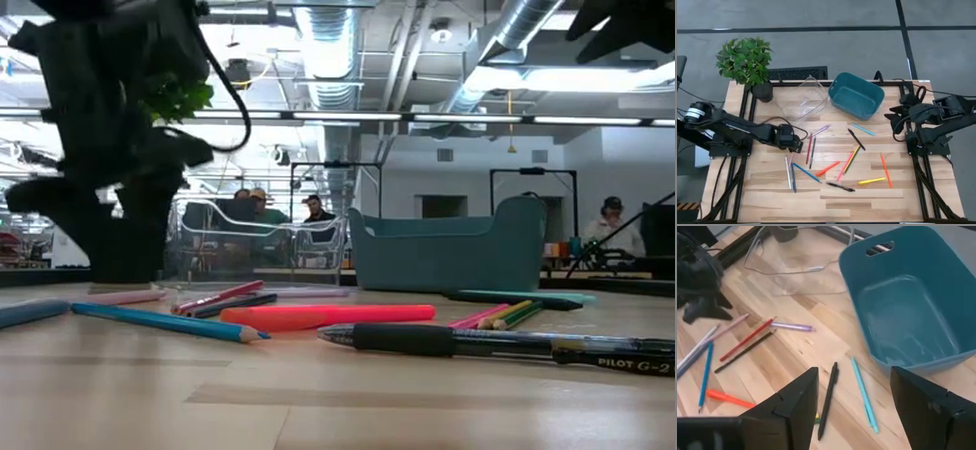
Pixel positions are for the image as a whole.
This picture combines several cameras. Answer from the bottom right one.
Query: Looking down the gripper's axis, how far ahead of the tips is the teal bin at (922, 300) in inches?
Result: 13.3
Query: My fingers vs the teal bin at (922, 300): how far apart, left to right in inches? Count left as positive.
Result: -6.9
